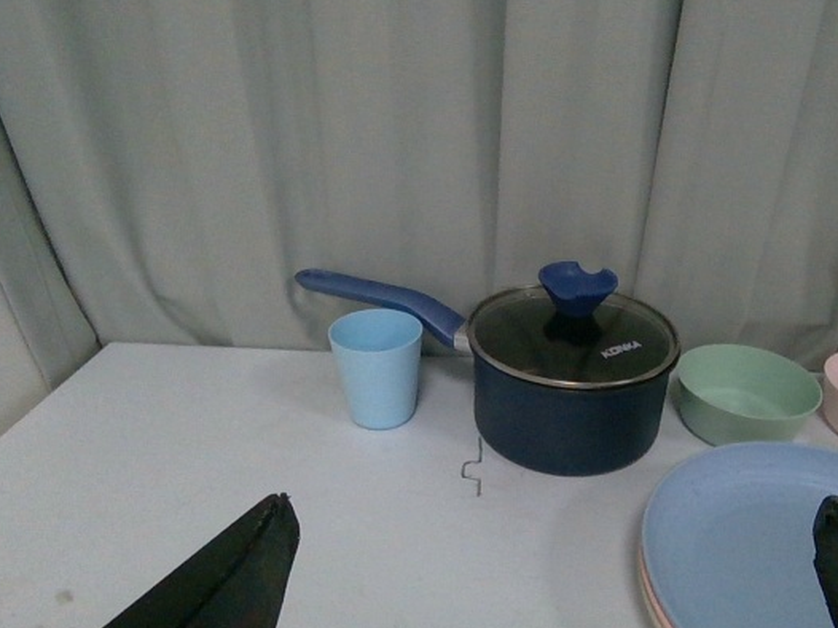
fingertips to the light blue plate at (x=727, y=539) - 0.37 m
